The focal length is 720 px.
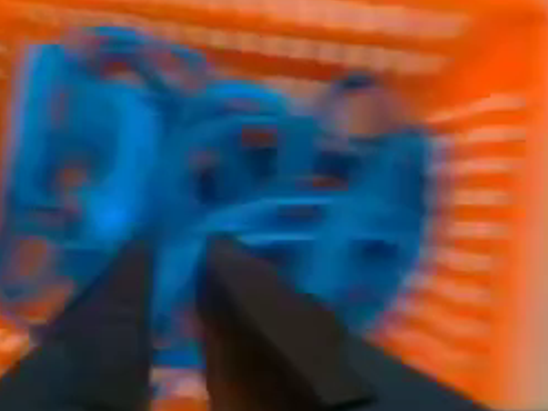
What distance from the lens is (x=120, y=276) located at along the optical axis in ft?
0.281

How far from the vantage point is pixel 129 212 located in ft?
0.580

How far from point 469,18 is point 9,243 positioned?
133 mm

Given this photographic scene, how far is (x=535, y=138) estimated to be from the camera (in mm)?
151

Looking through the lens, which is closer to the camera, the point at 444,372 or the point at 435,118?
the point at 444,372

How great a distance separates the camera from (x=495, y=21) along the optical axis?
0.159 m

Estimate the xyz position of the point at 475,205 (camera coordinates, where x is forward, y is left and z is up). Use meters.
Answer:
(0.173, -0.043, 0.001)

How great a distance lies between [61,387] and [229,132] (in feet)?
0.402

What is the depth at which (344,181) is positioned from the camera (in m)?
0.175

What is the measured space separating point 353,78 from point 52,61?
0.264 ft

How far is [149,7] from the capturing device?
0.176 m

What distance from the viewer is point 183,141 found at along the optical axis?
0.584 ft

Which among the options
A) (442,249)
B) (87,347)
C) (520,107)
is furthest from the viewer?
(442,249)

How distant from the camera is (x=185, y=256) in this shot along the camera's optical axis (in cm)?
17.1

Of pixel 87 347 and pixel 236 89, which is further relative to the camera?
pixel 236 89

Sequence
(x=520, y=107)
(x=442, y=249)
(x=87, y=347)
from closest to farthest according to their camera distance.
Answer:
(x=87, y=347) < (x=520, y=107) < (x=442, y=249)

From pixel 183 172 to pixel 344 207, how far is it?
0.130ft

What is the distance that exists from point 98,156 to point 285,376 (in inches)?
4.98

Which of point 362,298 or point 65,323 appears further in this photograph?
point 362,298

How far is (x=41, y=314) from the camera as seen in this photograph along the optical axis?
0.651 feet

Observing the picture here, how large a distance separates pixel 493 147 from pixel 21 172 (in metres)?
0.120

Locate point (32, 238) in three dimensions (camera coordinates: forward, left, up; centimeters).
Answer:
(19.8, 6.9, -1.0)

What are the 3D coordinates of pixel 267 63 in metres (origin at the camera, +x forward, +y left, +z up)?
(0.197, 0.002, 0.038)
